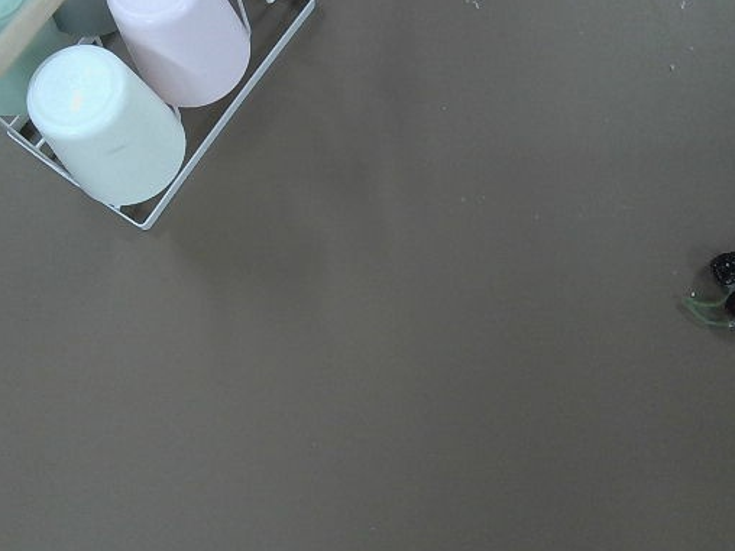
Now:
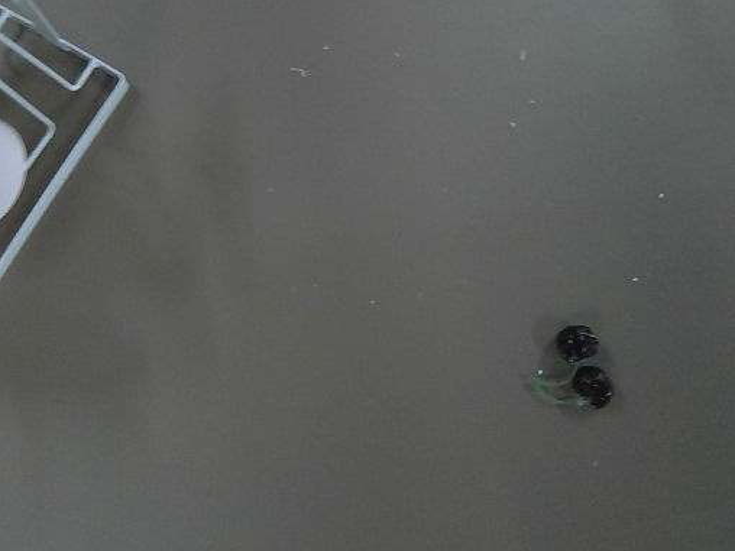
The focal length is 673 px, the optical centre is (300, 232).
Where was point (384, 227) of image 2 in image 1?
[549, 150]
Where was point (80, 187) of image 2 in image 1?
[268, 92]
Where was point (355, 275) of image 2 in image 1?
[520, 191]
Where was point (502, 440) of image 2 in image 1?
[654, 353]
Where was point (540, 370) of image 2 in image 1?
[693, 293]
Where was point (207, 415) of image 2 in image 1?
[377, 307]
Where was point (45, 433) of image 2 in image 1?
[226, 310]
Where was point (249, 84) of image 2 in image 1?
[428, 12]
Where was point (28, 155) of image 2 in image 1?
hidden
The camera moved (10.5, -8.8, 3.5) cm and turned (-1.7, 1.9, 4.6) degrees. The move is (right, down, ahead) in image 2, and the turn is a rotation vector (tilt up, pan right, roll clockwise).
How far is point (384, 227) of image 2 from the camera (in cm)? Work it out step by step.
Match in image 1: (549, 150)
Lens distortion: small
Without the rotation = (549, 150) rotated by (1.7, -1.9, -4.6) degrees = (517, 112)
Shift in x = 517 - 384 = 133 px
Pixels from centre = 517 - 300 = 217 px
Depth = (focal length * move right - pixels from centre * move ahead) / shift = (673 * 10.5 - 217 * 3.5) / 133 = (7066.5 - 759.5) / 133 = 6307 / 133 = 47.4 cm
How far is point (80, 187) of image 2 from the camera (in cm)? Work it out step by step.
Match in image 1: (268, 92)
Lens distortion: small
Without the rotation = (268, 92) rotated by (1.7, -1.9, -4.6) degrees = (233, 75)
Shift in x = 233 - 80 = 153 px
Pixels from centre = 233 - 300 = -67 px
Depth = (focal length * move right - pixels from centre * move ahead) / shift = (673 * 10.5 - (-67) * 3.5) / 153 = (7066.5 - (-234.5)) / 153 = 7301 / 153 = 47.7 cm
